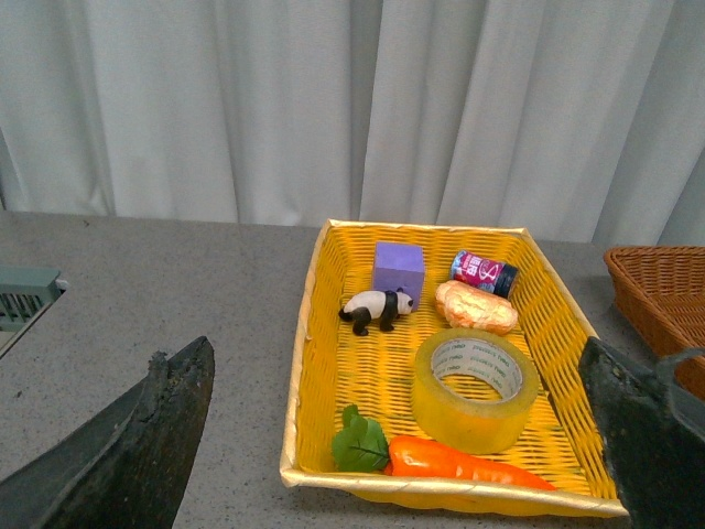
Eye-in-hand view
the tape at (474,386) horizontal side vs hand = right
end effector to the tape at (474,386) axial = 25.7cm
